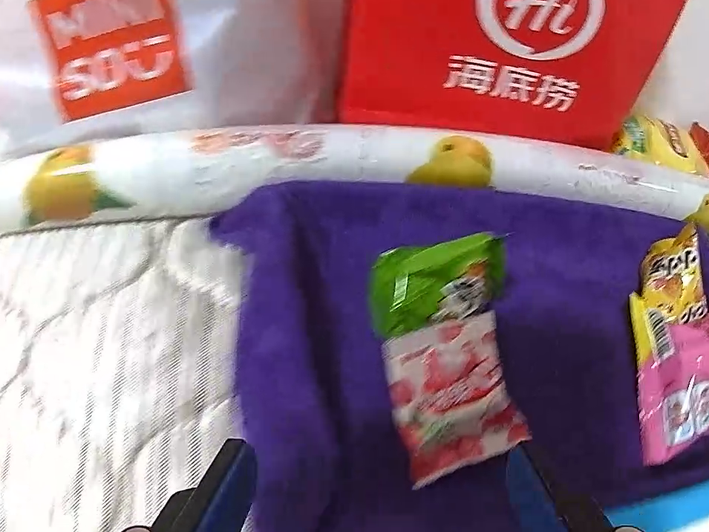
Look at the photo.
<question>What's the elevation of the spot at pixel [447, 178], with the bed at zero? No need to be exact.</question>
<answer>46 mm.</answer>
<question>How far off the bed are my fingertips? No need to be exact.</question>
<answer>85 mm.</answer>
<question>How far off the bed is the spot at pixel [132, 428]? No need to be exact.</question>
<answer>0 mm.</answer>
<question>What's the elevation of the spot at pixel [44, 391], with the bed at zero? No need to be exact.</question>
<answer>0 mm.</answer>
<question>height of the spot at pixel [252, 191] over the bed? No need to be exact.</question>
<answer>34 mm.</answer>
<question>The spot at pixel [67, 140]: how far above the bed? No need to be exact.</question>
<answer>62 mm.</answer>
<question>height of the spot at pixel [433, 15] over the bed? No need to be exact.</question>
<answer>131 mm.</answer>
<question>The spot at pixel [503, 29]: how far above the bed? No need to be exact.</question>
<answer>131 mm.</answer>
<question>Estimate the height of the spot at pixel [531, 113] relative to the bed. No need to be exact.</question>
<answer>71 mm.</answer>
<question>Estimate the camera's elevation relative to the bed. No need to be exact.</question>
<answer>212 mm.</answer>
